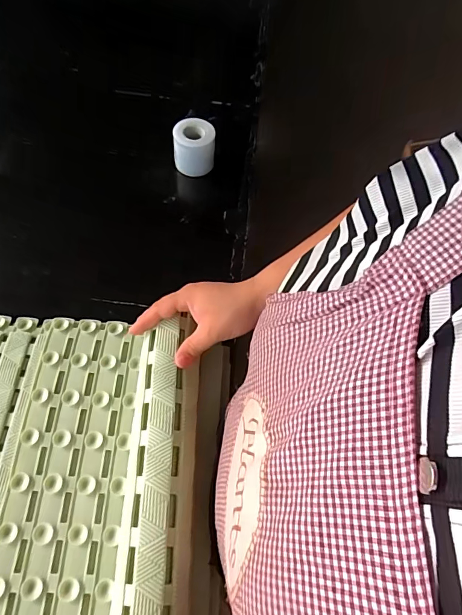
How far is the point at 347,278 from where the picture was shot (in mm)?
284

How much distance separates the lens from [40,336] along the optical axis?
0.513 m

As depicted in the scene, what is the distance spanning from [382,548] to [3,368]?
467 millimetres

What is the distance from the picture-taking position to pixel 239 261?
0.622m

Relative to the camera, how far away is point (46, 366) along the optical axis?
1.586 feet

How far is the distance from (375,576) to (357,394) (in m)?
0.080

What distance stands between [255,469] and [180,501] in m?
0.156

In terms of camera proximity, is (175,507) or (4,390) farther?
(4,390)

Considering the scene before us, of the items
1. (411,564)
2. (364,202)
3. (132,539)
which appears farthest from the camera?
(132,539)

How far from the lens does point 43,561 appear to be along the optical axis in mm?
388

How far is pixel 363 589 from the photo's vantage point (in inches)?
6.85

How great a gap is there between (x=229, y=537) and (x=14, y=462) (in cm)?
27.9

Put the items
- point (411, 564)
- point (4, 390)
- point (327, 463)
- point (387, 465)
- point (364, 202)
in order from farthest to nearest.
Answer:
point (4, 390), point (364, 202), point (327, 463), point (387, 465), point (411, 564)

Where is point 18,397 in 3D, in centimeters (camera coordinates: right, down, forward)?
(-25.5, 10.8, 46.9)

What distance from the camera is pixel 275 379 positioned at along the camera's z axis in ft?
0.902

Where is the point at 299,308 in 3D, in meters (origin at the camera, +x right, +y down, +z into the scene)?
(0.047, 0.001, 0.276)

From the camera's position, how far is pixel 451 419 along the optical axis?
17.1 centimetres

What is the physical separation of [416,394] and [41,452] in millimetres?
405

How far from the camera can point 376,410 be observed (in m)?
0.198

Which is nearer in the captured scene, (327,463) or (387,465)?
(387,465)

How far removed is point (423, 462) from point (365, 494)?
0.106 feet

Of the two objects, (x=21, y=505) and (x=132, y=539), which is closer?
(x=132, y=539)

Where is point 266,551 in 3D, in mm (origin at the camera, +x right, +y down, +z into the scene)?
(19, 136, 221)
